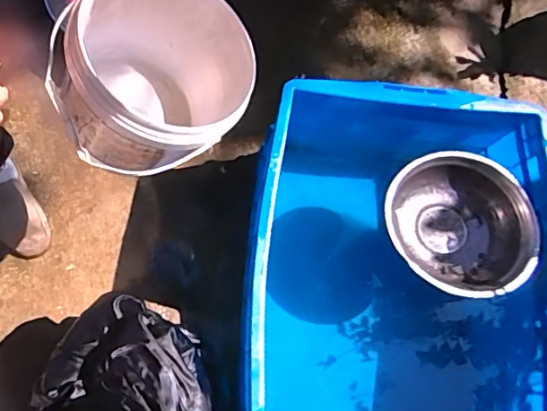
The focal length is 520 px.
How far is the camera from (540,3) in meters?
1.38

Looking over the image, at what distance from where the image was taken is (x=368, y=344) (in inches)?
39.70

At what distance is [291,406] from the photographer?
38.20 inches

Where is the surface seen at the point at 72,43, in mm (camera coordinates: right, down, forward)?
(-199, -161, 479)

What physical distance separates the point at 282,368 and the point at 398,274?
0.27 metres

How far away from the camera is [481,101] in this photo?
3.035 ft

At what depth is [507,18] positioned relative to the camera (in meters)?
1.39

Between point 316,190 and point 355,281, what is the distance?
0.20 metres

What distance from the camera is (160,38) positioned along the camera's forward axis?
62.8 centimetres

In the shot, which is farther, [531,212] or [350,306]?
[350,306]

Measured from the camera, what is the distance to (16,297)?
37.25 inches

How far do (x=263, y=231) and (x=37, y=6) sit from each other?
795 millimetres

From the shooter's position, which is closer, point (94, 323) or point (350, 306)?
point (94, 323)

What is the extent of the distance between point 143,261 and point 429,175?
54.7 centimetres

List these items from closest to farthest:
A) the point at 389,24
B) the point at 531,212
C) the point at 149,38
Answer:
the point at 149,38 → the point at 531,212 → the point at 389,24

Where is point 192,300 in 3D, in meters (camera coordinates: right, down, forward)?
(-0.161, 0.182, 0.992)

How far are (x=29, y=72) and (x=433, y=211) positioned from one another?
0.88 m

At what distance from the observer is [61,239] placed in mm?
997

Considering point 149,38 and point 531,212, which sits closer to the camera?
point 149,38

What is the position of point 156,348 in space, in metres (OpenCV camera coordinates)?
(-0.162, 0.195, 0.694)

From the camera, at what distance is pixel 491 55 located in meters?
1.34

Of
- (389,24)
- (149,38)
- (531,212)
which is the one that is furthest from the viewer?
(389,24)

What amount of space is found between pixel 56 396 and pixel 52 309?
329 mm
